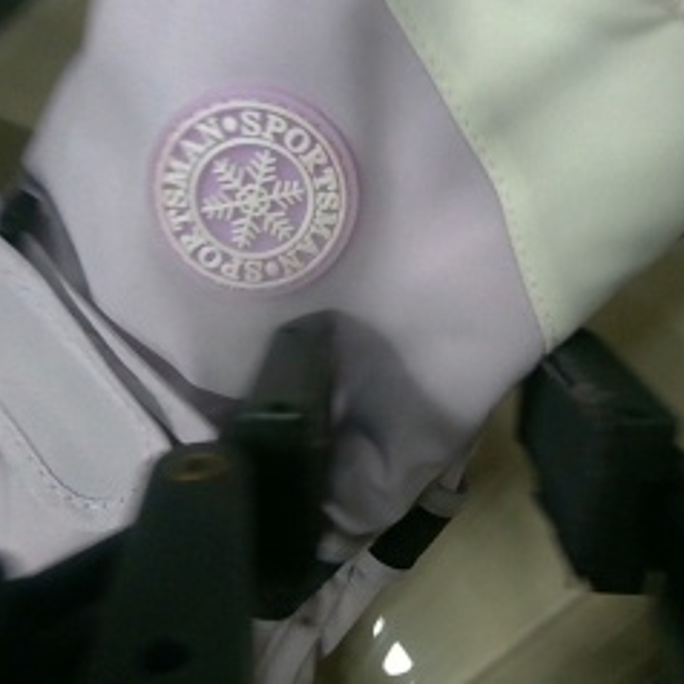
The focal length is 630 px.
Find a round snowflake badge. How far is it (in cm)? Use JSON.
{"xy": [254, 173], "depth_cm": 8.2}
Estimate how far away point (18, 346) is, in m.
0.11
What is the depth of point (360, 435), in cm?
9.2
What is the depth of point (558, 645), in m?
0.15
